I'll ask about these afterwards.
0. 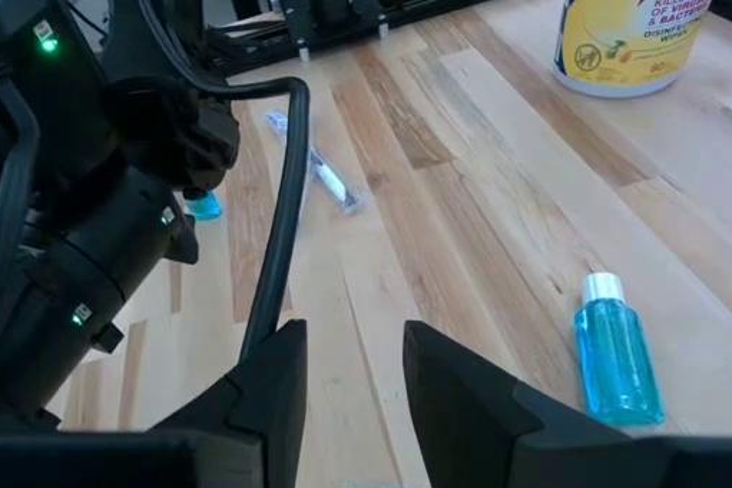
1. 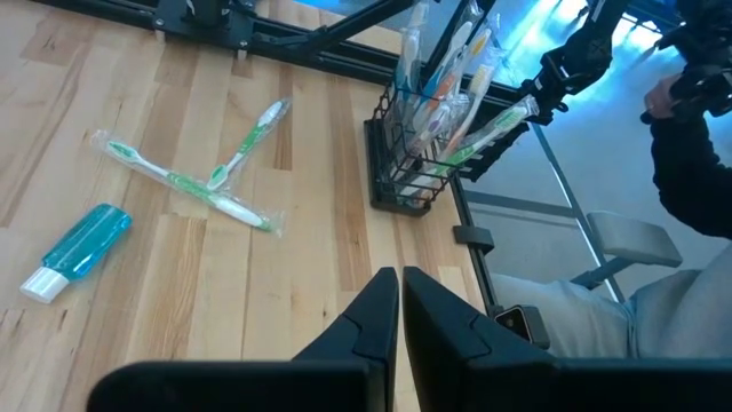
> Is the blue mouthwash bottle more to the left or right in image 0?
right
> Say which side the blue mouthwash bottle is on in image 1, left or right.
left
